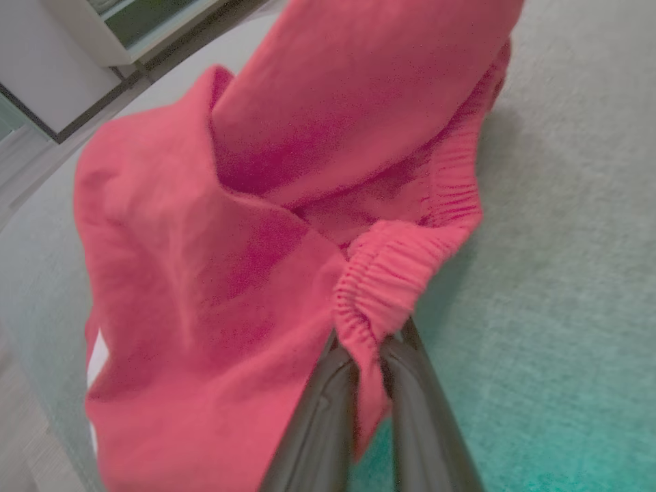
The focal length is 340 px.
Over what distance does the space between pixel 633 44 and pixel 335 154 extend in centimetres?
15.9

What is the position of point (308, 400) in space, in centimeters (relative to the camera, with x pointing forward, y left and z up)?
(6.6, 0.4, -3.1)

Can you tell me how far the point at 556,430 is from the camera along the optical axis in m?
0.079

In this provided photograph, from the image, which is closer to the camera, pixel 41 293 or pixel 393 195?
pixel 393 195

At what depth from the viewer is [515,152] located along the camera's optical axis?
0.446 ft

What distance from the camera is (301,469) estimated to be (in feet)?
0.179

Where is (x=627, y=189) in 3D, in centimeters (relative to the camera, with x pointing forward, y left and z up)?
(10.5, -10.4, 2.0)

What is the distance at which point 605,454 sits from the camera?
7.1 cm

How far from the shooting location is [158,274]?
0.121 meters

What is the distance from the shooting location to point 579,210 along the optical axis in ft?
0.357

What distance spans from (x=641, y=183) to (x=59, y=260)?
373 millimetres

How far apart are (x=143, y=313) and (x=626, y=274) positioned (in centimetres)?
15.5

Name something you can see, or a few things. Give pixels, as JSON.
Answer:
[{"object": "red elastic waistband", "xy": [403, 267]}]

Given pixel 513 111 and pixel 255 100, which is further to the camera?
pixel 513 111

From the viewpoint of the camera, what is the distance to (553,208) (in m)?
0.114

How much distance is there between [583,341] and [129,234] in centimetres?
15.0

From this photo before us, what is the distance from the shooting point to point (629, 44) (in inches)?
5.75

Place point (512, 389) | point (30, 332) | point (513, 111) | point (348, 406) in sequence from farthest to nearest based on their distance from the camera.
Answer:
point (30, 332)
point (513, 111)
point (512, 389)
point (348, 406)
